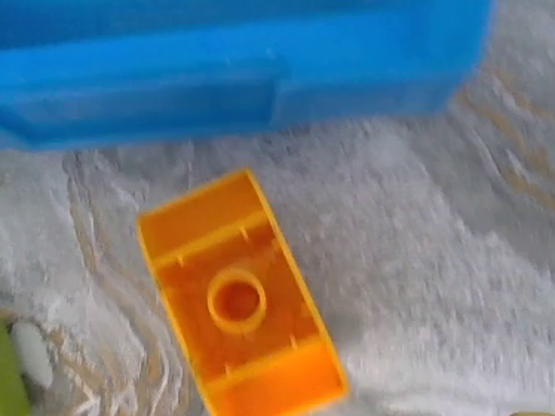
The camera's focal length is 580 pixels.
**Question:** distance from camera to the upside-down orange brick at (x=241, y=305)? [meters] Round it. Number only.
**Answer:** 0.14

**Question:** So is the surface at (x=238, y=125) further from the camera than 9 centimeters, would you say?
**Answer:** yes

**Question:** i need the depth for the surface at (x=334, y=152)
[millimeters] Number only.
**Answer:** 179

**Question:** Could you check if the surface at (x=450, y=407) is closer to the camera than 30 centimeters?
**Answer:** yes

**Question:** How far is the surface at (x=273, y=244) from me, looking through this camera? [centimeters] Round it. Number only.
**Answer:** 14

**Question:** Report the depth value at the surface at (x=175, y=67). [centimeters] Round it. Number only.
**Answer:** 12

